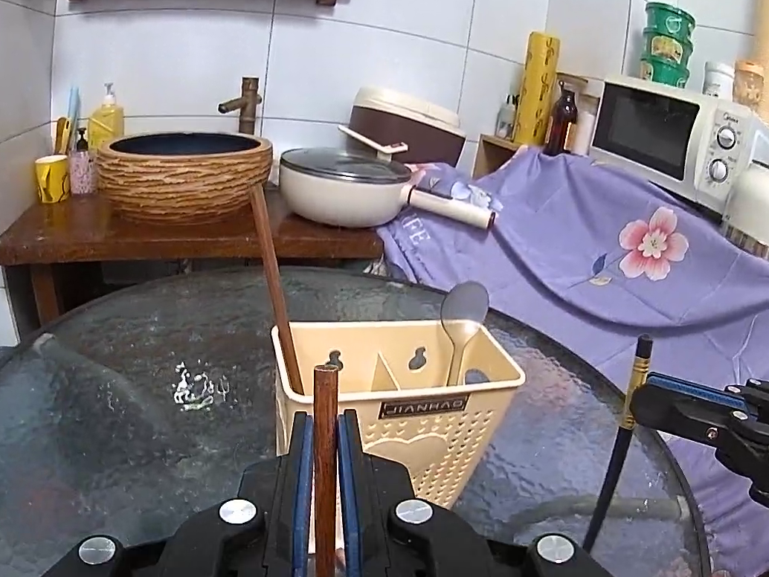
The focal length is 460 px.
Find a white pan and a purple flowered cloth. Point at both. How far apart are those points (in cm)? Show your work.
White pan: pixel (351, 186), depth ≈ 84.9 cm
Purple flowered cloth: pixel (626, 245), depth ≈ 80.5 cm
Offset in the image plane ≈ 59.1 cm
Depth offset = 84.9 - 80.5 = 4.4 cm
Straight-line distance = √(offset in the image plane² + depth offset²) = √(59.1² + 4.4²) = 59.3 cm
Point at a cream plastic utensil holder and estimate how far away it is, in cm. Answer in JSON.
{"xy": [403, 394], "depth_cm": 23.2}
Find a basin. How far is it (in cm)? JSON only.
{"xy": [187, 175], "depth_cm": 77.9}
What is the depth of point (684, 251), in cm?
67.9
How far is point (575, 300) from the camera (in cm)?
80.5
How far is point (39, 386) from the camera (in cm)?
40.9
